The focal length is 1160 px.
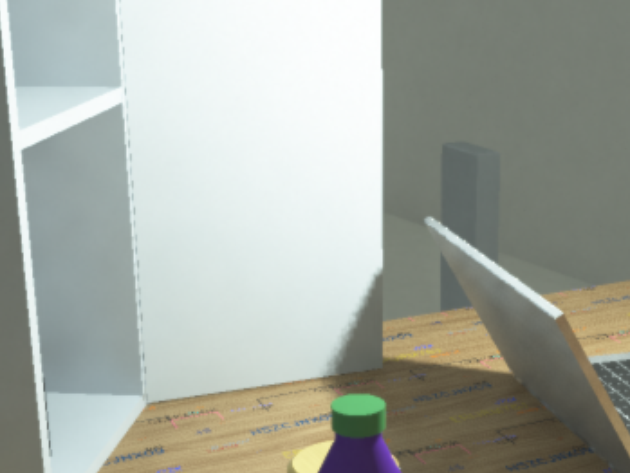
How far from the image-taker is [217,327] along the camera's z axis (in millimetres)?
1142

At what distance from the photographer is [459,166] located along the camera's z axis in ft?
8.11

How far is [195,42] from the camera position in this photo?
3.510ft

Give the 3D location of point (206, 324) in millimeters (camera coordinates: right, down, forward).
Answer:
(-105, 86, 1137)

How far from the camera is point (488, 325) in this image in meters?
1.15

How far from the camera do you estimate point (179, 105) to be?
1079 mm

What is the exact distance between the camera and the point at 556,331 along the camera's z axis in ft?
2.80

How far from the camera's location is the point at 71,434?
1045mm

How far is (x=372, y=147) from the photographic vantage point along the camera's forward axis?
1.15 m

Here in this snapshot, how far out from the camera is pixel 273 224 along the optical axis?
1.14 meters

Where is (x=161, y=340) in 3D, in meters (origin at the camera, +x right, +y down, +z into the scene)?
(-0.148, 0.101, 1.126)
